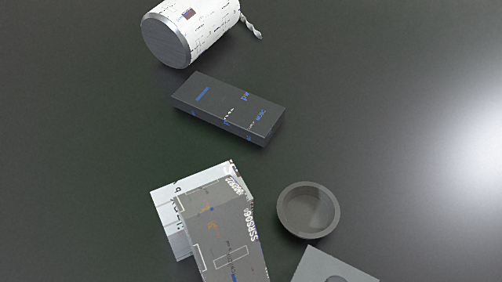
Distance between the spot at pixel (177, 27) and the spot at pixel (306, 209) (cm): 23.7
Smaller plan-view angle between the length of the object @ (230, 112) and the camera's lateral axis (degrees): 29
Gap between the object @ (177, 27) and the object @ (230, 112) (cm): 1.1
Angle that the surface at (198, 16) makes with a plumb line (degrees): 44
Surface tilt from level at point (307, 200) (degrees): 1
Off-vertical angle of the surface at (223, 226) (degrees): 30
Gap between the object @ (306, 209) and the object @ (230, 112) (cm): 5.8
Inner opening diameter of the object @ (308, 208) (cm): 4.8
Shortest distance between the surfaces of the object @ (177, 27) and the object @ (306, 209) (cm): 19.1
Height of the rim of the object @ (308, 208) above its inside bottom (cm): 1.1
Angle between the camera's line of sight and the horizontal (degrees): 52
